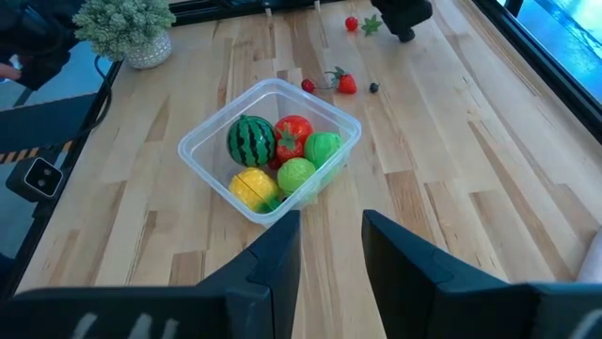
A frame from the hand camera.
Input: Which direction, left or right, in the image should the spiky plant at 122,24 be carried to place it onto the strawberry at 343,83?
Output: right
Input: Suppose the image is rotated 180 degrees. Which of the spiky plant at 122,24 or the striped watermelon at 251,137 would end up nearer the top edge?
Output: the striped watermelon
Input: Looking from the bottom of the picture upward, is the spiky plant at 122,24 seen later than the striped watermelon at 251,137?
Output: yes
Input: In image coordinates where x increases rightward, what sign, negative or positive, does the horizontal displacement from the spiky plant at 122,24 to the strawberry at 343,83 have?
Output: positive
